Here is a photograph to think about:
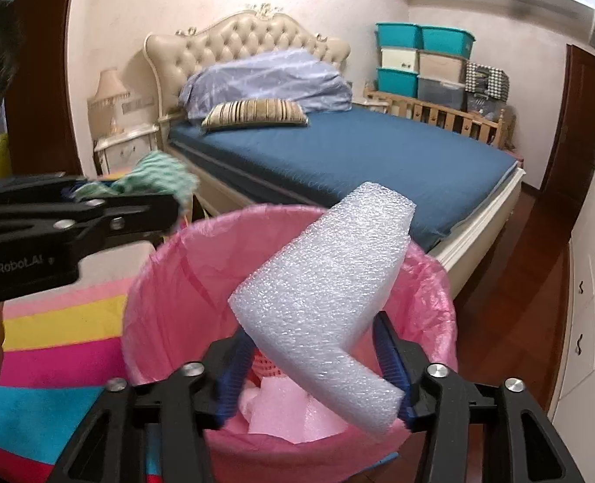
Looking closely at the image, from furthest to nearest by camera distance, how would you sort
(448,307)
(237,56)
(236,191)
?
1. (237,56)
2. (236,191)
3. (448,307)

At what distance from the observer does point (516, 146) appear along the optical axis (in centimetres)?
244.9

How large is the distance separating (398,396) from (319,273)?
4.6cm

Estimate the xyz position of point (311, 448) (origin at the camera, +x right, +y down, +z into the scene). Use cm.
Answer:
(0.5, 9.0, 9.1)

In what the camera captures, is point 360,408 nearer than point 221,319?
Yes

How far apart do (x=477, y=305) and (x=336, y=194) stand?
3.459 ft

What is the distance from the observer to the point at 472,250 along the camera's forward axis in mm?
712

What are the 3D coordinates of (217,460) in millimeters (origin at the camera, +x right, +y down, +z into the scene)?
(-40, 101, 91)

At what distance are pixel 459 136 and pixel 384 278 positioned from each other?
187.1 centimetres

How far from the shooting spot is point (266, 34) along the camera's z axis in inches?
71.46

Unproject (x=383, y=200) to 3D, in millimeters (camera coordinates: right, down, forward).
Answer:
(35, -17, 106)

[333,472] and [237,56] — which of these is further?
[237,56]

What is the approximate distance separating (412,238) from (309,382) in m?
0.56

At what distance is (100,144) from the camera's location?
51.73 inches

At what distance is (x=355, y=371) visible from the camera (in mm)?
70

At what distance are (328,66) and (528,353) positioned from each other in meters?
2.32

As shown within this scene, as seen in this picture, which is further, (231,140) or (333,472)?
(231,140)

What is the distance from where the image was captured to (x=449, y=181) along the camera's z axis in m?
0.77

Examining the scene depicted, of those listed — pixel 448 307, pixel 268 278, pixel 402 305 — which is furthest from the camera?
pixel 402 305

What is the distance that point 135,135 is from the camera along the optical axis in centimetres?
142.0

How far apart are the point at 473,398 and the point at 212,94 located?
5.943 feet

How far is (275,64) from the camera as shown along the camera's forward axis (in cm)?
161.0

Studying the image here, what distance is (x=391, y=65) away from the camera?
2649 mm
